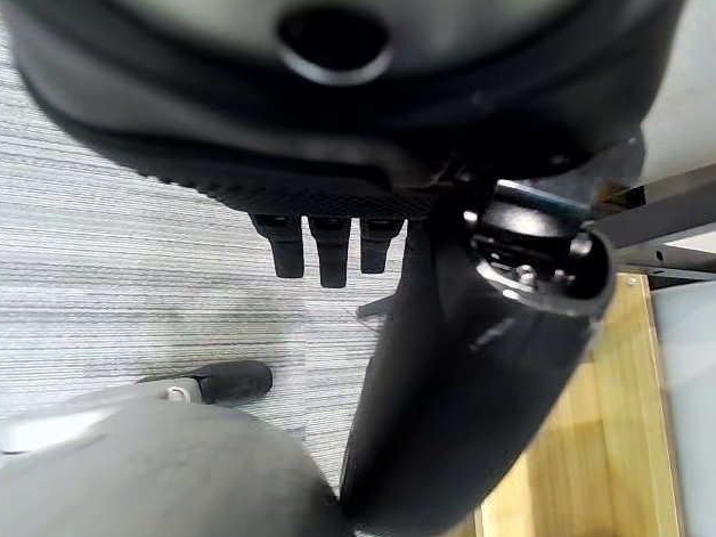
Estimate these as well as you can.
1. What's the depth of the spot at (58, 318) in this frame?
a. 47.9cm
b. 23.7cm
a.
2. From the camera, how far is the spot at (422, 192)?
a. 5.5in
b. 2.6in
b.
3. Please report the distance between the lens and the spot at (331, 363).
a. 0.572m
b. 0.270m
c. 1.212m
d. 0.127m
a.
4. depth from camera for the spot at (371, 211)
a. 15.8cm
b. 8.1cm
b.
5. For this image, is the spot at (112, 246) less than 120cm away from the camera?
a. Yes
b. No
a.
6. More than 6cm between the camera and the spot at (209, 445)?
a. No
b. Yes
b.
